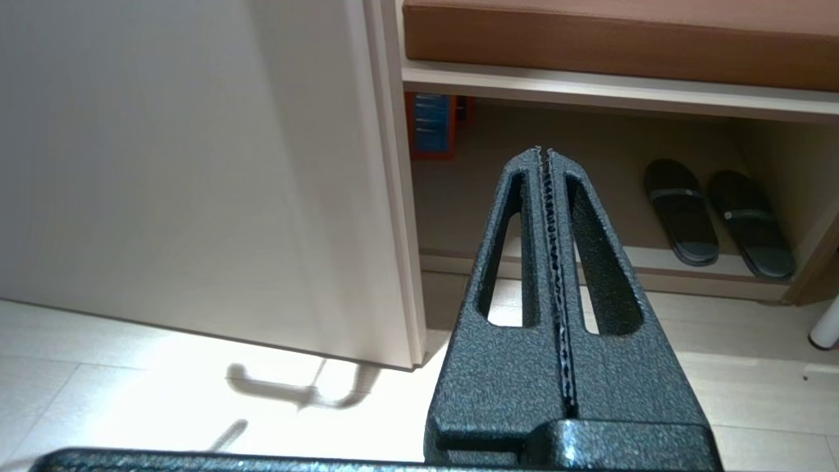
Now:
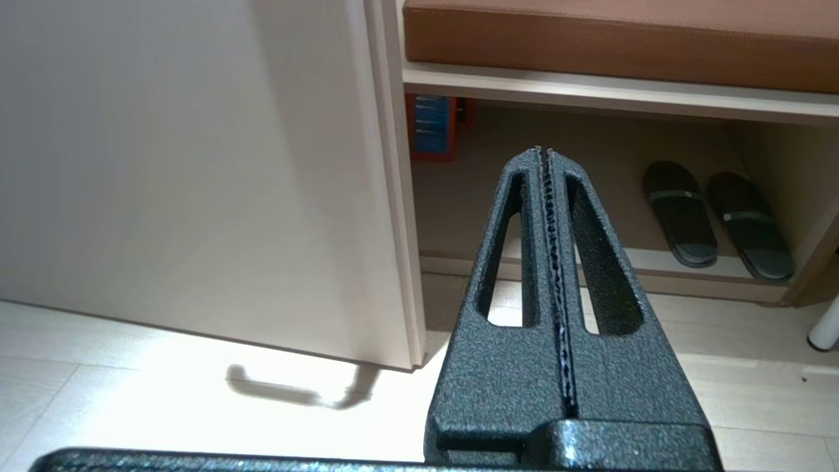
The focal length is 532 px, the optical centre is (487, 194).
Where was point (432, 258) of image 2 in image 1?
[433, 257]
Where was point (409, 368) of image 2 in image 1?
[410, 367]
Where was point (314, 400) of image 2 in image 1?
[315, 399]
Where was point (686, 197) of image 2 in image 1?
[687, 195]
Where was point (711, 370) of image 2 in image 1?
[712, 369]
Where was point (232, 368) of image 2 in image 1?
[233, 367]
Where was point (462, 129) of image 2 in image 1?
[463, 127]
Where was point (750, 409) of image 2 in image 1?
[751, 407]
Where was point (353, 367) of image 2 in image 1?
[354, 366]
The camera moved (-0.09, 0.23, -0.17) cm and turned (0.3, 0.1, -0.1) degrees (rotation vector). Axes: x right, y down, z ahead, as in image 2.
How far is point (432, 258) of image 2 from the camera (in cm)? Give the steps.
In image 1: (433, 257)
Lens distortion: small
With the camera's turn undone = (433, 257) rotated by (-0.3, -0.1, 0.1) degrees = (432, 260)
Shift in y = 260 - 258 = 2 px, too small to triangulate
Depth by eye: about 100.0 cm
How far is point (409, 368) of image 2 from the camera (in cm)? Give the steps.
In image 1: (410, 367)
Lens distortion: small
With the camera's turn undone = (410, 367) rotated by (-0.3, -0.1, 0.1) degrees = (409, 370)
Shift in y = 370 - 368 = 2 px, too small to triangulate
Depth by eye: about 88.2 cm
